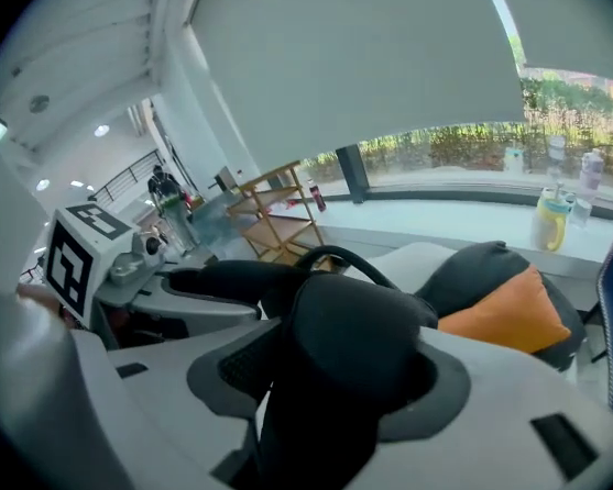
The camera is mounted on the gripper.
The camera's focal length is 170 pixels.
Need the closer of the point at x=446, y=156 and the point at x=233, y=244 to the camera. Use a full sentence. Weighing the point at x=446, y=156 against the point at x=233, y=244 for camera distance, the nearer is the point at x=446, y=156.
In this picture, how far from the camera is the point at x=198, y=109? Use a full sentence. Along the camera's viewing axis, the point at x=198, y=109 is 1183 millimeters out.
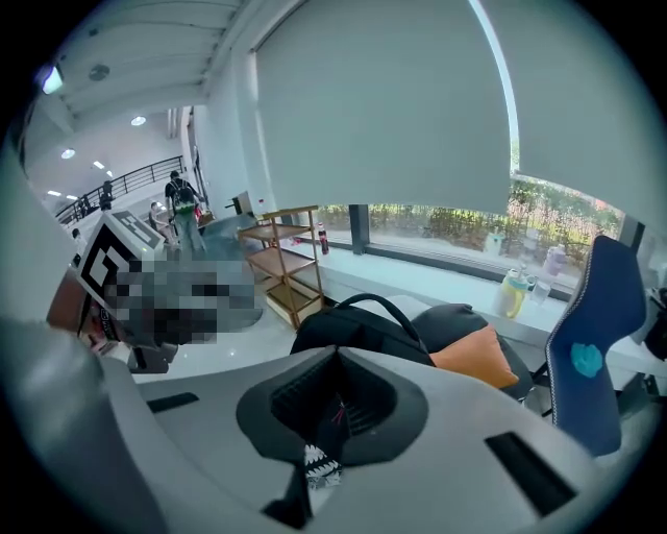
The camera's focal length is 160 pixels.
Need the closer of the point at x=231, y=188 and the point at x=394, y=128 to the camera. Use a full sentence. Weighing the point at x=231, y=188 against the point at x=394, y=128 for camera distance, the nearer is the point at x=394, y=128.
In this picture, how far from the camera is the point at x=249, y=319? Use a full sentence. Along the camera's viewing axis, the point at x=249, y=319 is 160 millimeters out.
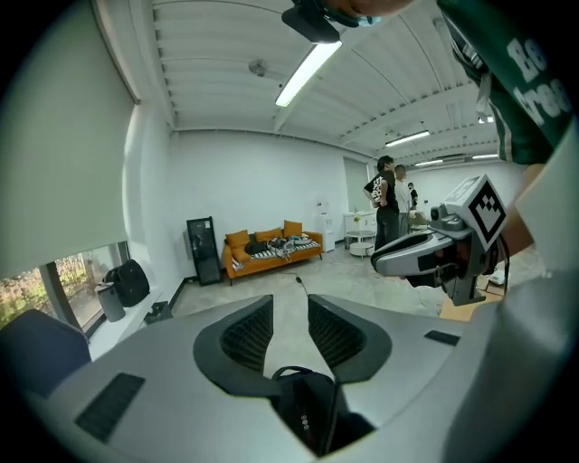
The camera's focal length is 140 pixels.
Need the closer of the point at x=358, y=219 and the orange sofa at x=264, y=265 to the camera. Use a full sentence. Weighing the point at x=358, y=219 against the orange sofa at x=264, y=265 for camera distance, the nearer is the orange sofa at x=264, y=265.
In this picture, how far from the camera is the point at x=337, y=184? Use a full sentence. Along the camera's viewing axis, the point at x=337, y=184 is 4070 millimeters out.
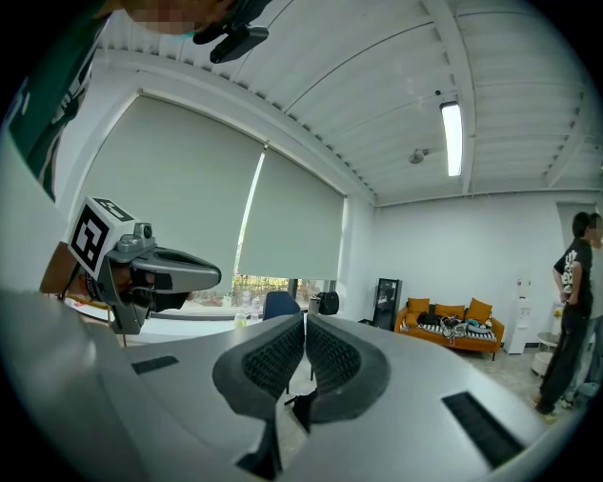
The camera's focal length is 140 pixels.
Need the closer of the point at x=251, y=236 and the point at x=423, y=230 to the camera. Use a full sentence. Weighing the point at x=251, y=236 against the point at x=423, y=230 for camera distance, the nearer is the point at x=251, y=236.
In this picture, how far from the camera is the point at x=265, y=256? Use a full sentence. Along the camera's viewing axis, the point at x=265, y=256 is 1854 millimeters out.
